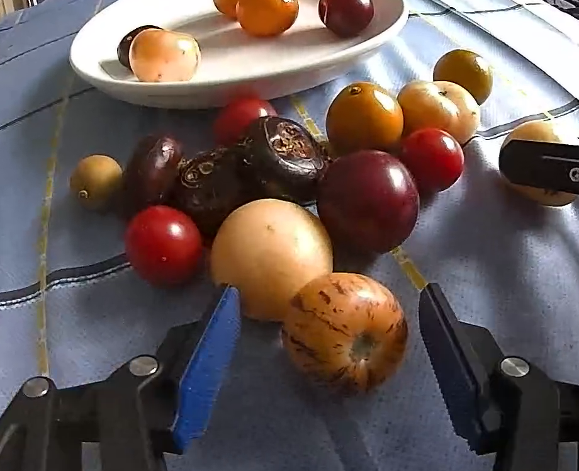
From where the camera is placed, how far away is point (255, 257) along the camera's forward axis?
12.6cm

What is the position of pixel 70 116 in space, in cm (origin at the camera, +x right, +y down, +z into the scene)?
(-15.8, -7.8, 23.5)

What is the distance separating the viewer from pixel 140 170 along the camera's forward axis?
0.499 feet

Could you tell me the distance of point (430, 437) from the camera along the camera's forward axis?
11.3cm

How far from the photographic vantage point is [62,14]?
1.290 feet

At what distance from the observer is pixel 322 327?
101 millimetres

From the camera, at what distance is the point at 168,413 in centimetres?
6.9

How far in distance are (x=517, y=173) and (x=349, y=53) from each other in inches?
4.18

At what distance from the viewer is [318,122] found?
0.693 ft

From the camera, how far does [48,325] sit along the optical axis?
14.5cm

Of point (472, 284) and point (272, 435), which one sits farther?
point (472, 284)

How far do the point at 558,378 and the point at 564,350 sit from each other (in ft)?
0.04

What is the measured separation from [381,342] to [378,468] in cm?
4.7

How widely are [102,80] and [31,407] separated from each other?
18.0 cm

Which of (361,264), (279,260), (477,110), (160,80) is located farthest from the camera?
(160,80)

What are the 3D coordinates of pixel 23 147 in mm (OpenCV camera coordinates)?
(-189, -55, 221)

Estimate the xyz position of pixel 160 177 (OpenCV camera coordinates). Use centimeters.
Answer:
(-5.4, -2.3, 15.4)

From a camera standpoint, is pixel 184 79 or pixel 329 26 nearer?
pixel 184 79

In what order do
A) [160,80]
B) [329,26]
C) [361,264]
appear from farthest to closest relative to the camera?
[329,26] > [160,80] > [361,264]

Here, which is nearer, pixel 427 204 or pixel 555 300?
pixel 555 300

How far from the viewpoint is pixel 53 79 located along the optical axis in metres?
0.27

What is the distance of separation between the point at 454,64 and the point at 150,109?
0.623 feet

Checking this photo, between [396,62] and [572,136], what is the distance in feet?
0.48
